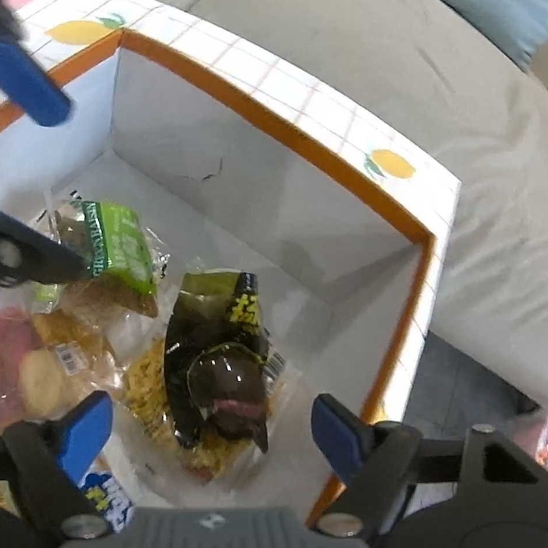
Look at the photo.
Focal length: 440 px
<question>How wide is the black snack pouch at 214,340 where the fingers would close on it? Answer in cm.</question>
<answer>Just about 5.3cm.</answer>
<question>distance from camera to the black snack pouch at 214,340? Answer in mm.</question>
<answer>The camera is 221mm from the black snack pouch at 214,340.</answer>
